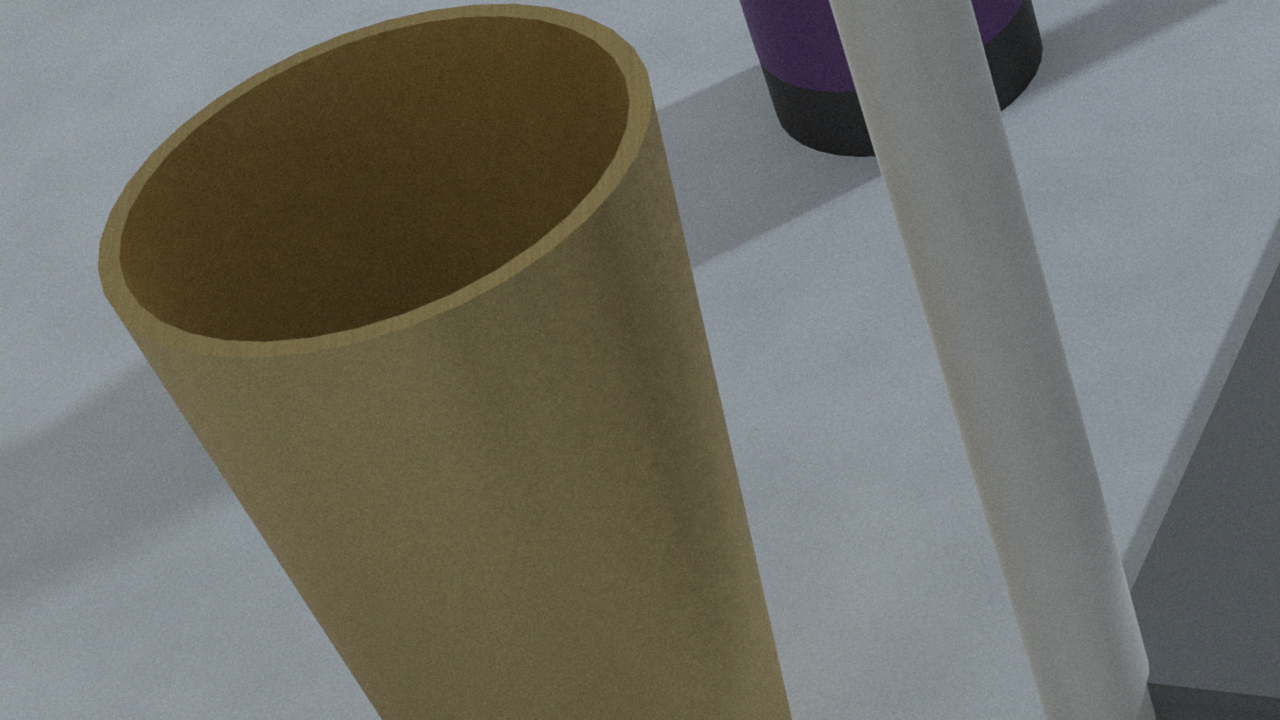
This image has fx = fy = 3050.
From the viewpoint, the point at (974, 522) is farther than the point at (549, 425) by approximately 10.0 cm.
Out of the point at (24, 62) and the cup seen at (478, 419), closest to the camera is the cup seen at (478, 419).
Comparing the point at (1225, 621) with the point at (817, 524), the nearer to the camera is the point at (1225, 621).
